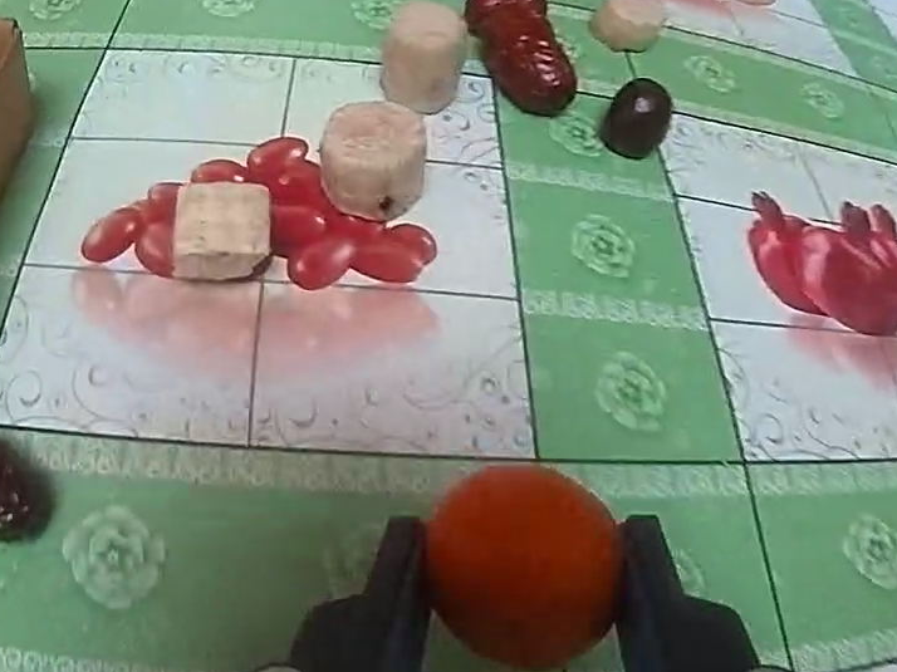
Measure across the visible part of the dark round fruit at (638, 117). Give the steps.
Actual span ≈ 2.8 cm
Edge pixels: (619, 156), (656, 81)
Span in pixels = √((656 − 619)² + (156 − 81)²) = 84 px
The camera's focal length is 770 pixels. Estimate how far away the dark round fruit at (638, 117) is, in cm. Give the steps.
Distance from the camera = focal length × actual span ÷ span in pixels = 770 × 2.8 ÷ 84 = 25.7 cm
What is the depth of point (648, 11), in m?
0.282
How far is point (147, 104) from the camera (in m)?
0.211
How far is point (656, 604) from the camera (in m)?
0.092
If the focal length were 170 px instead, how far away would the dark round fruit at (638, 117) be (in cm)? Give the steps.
Distance from the camera = focal length × actual span ÷ span in pixels = 170 × 2.8 ÷ 84 = 5.7 cm
